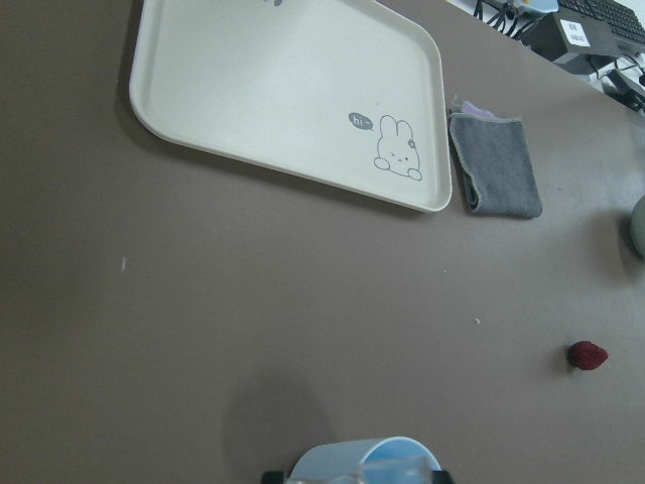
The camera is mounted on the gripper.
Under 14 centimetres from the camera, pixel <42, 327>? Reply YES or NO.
NO
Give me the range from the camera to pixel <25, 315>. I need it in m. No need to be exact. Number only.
0.26
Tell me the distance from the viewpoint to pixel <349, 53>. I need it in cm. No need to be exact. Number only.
46
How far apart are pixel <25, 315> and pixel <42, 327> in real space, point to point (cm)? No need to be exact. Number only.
1
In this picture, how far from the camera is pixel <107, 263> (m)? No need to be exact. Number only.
0.29
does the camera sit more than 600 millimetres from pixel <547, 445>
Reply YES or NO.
NO
